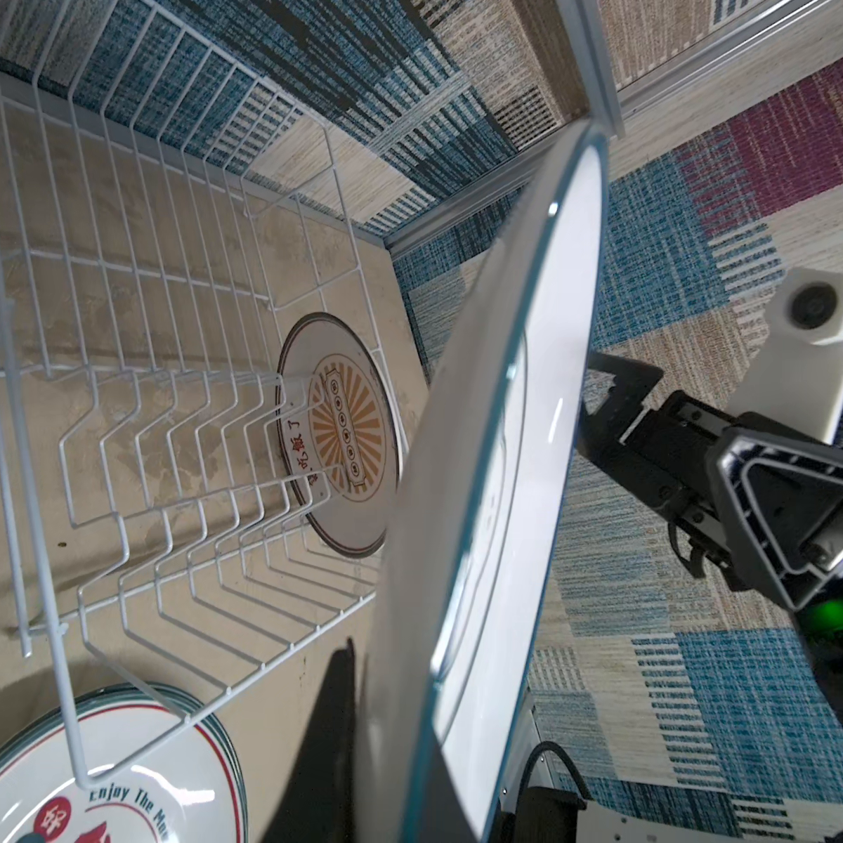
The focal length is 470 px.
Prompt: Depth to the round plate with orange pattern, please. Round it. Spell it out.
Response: Forty-three centimetres.

